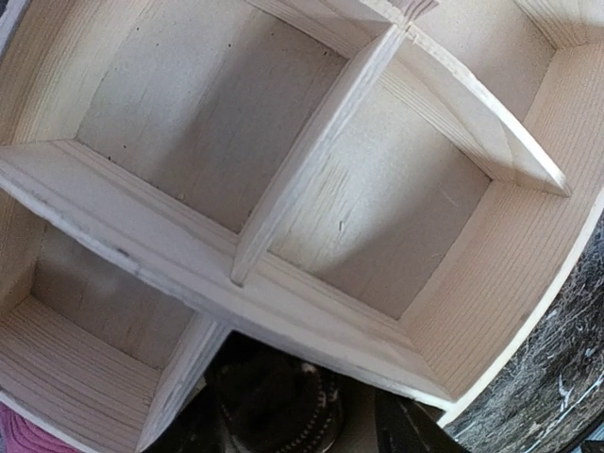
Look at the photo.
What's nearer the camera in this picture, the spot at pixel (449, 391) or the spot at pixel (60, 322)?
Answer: The spot at pixel (449, 391)
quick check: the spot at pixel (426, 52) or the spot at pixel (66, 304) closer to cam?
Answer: The spot at pixel (426, 52)
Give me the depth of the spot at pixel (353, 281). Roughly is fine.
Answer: Approximately 5 inches
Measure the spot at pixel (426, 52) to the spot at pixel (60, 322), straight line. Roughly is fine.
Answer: Approximately 6 inches
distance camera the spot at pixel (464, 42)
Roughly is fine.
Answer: Approximately 4 inches
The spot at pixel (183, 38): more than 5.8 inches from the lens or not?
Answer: No
